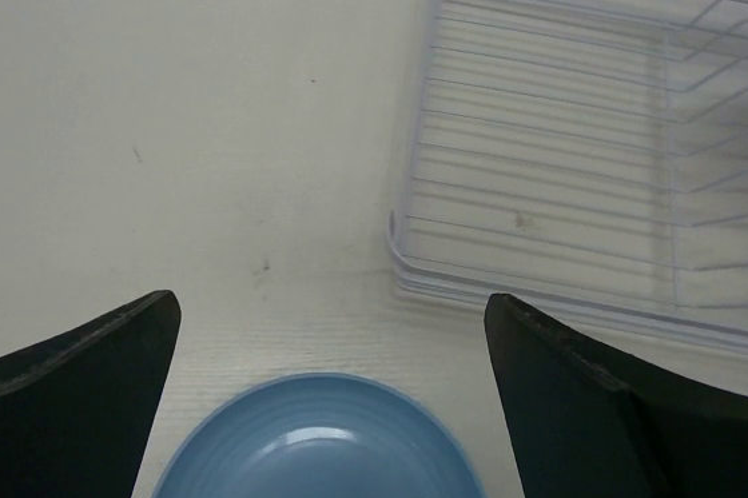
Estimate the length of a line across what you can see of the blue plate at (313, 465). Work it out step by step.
Physical size ≈ 17.6 cm
Opposite edges: (170, 464), (469, 464)
Size in pixels = 469 - 170 = 299 px
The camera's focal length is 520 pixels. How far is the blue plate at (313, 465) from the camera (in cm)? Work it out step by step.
Distance from the camera = focal length * physical size / size in pixels = 520 * 17.6 / 299 = 30.6 cm
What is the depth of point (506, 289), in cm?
36.9
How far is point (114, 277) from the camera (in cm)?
35.7
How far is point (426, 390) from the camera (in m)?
0.341
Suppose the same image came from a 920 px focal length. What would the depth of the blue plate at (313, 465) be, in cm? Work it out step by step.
Distance from the camera = focal length * physical size / size in pixels = 920 * 17.6 / 299 = 54.2 cm
